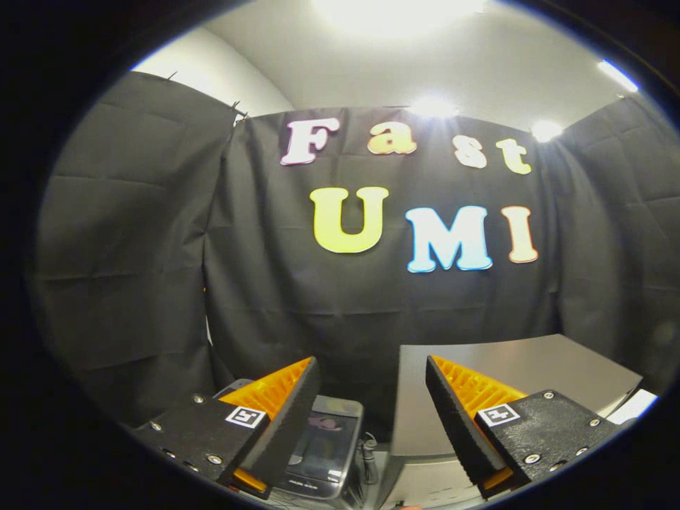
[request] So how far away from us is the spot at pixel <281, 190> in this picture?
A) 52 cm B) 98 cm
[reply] B
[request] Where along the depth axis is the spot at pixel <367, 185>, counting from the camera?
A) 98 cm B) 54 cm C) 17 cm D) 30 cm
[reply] A
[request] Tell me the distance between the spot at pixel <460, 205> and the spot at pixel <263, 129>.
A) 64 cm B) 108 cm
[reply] B
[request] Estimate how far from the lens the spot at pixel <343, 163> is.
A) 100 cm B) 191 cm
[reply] A
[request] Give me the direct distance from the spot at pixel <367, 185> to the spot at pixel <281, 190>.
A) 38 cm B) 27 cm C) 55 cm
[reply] A
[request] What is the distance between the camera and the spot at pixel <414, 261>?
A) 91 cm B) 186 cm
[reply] A
